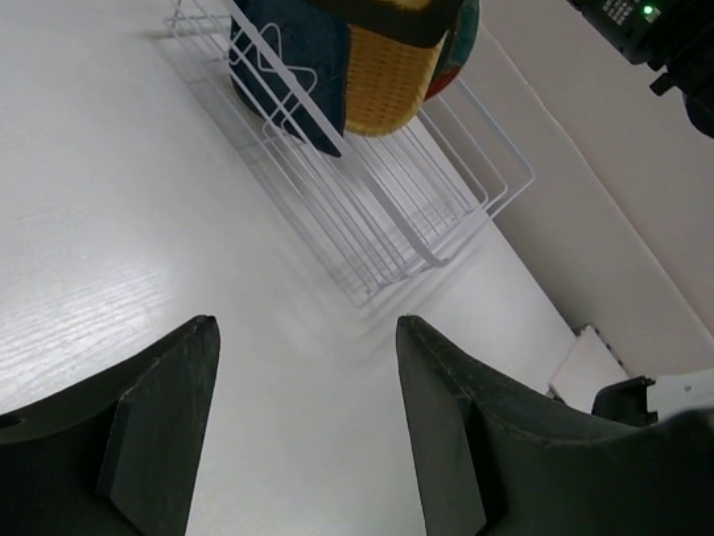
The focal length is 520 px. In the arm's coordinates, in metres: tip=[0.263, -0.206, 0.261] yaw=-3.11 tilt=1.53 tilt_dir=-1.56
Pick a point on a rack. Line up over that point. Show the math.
Rack: at (389, 207)
Going straight down, the gripper lands at: (98, 497)
Offset right in the picture ≈ 0.169 m
Offset up in the picture ≈ 0.245 m
Picture right, in the arm's axes = (cos(yaw), sin(yaw)) = (cos(-3.11), sin(-3.11)) = (-1.000, -0.032)
Picture up, in the arm's axes = (-sin(yaw), cos(yaw)) = (0.032, -1.000)
Move = offset right × picture right + offset up × picture up = 0.169 × (-1.000, -0.032) + 0.245 × (0.032, -1.000) = (-0.161, -0.250) m
Target = tip + move = (0.263, -0.206) + (-0.161, -0.250) = (0.102, -0.456) m
Length of the move = √((-0.161)² + (-0.250)²) = 0.297 m
Lined up to begin with (within 0.02 m)? 0.297 ≥ 0.02, so no
